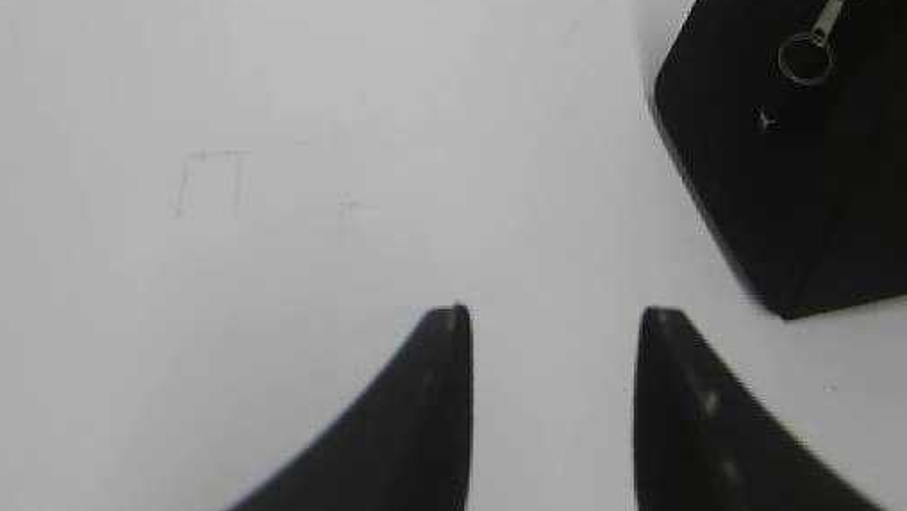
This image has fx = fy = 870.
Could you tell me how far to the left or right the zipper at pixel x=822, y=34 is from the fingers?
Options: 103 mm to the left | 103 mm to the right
103 mm to the right
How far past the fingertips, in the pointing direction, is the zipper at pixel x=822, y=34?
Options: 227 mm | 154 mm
227 mm
